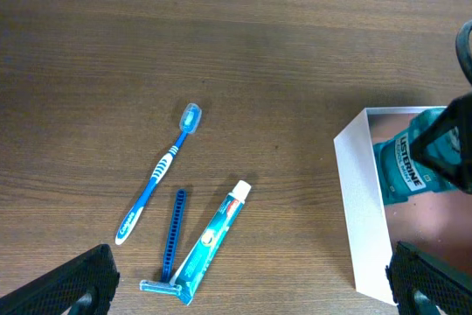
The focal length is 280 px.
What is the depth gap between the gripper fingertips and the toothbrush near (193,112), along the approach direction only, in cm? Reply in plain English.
The forward distance from the fingertips along the tool axis to the toothbrush near (193,112) is 27.1 cm.
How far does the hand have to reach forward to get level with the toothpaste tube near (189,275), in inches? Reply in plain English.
Measured along the approach axis, the fingertips are short of the toothpaste tube near (189,275) by 5.8 in.
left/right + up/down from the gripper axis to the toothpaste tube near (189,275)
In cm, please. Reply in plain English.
In the tool frame, pointing the fingers straight at the toothpaste tube near (189,275) calls for a shift of 7.0 cm left and 17.6 cm down.
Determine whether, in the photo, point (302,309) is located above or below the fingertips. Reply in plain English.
In the photo, point (302,309) is below the fingertips.
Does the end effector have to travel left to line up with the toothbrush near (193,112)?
Yes
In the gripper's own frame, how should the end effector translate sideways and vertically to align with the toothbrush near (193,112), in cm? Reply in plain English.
The alignment correction needed for the toothbrush near (193,112) in the end effector's frame is 7.6 cm left and 3.3 cm down.
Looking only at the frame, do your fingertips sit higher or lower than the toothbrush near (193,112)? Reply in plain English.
The fingertips are lower in the frame.
